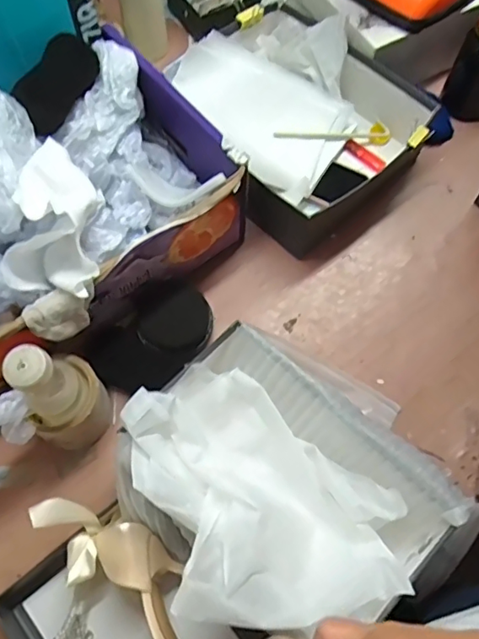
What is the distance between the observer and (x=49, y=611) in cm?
56.6

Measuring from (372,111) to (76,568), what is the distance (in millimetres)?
708

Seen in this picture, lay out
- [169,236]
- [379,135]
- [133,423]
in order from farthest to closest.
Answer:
[379,135], [169,236], [133,423]

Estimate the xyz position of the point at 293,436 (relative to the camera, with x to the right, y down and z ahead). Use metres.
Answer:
(0.057, 0.125, 0.574)

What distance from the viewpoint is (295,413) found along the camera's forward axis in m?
0.589

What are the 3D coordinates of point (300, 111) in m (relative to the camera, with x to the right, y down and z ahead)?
(0.085, -0.289, 0.759)

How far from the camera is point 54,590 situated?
57.8cm

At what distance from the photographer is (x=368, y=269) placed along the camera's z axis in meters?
0.717

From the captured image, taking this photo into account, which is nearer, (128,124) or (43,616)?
(43,616)

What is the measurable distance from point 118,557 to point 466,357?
0.465 m

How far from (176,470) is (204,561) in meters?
0.097

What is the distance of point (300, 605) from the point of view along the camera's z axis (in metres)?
0.476

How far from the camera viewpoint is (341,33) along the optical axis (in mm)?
737

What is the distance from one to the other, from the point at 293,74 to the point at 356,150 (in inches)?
5.43

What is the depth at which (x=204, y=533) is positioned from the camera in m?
0.475

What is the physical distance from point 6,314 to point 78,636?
0.334m

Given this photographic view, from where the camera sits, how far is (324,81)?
29.75 inches

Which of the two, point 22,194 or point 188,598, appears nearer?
point 188,598

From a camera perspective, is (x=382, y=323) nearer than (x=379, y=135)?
Yes

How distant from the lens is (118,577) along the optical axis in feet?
1.674

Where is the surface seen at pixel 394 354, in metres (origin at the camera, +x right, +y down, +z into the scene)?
(0.192, 0.044, 0.671)

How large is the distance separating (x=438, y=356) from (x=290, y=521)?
0.911 ft

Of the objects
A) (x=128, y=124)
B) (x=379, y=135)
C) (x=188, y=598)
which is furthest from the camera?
(x=379, y=135)
